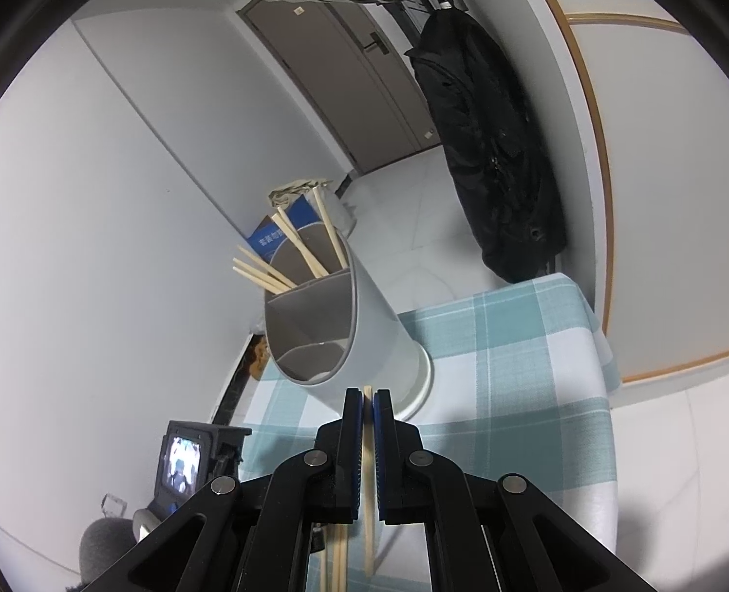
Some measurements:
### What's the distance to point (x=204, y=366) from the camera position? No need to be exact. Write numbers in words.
one hundred twelve centimetres

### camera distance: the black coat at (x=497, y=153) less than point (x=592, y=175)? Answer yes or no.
no

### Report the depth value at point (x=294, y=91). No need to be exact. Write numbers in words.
two hundred five centimetres

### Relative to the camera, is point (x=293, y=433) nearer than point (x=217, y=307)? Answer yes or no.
yes

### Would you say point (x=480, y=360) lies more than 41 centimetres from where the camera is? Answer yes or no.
no

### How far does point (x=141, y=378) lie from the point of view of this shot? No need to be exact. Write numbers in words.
eighty-seven centimetres

